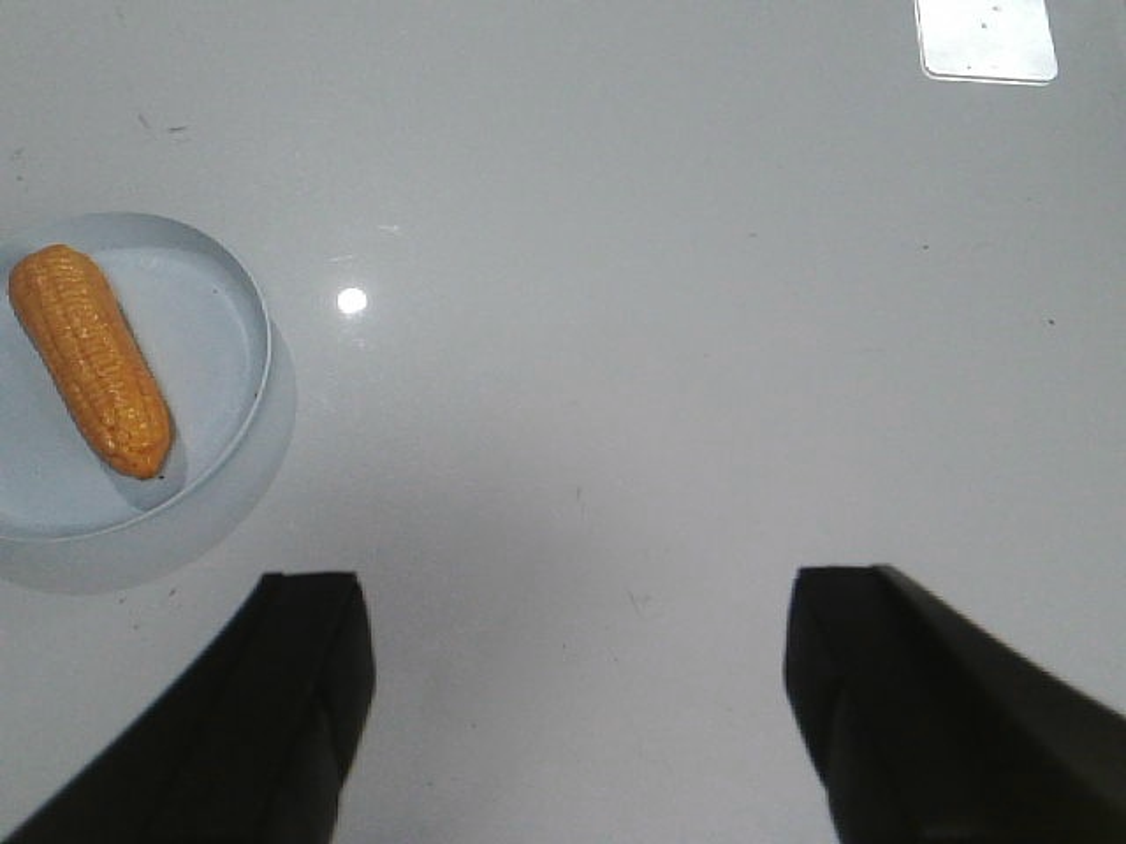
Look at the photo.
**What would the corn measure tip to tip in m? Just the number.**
0.130

